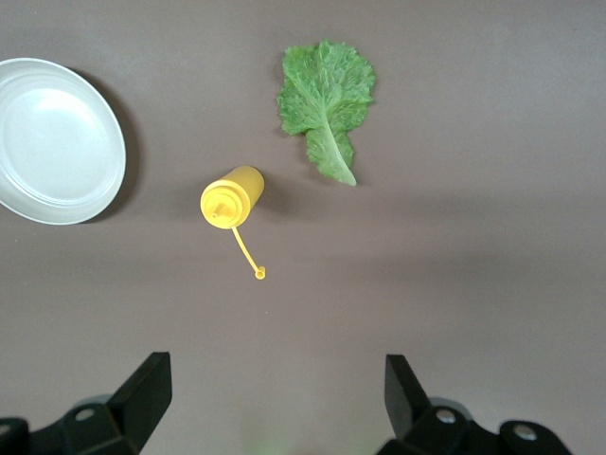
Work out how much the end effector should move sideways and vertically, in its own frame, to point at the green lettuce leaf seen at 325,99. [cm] The sideways and vertical offset from the gripper's axis to the green lettuce leaf seen at 325,99 is 3.7 centimetres right and 18.1 centimetres up.
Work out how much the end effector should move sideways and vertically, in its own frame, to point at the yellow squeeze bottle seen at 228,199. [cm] Move the gripper 5.8 centimetres left and 6.6 centimetres up.
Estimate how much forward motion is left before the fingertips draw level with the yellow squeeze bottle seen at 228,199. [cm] Close to 18.2 centimetres.
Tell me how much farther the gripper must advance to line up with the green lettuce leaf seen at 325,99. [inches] About 11.5 inches.
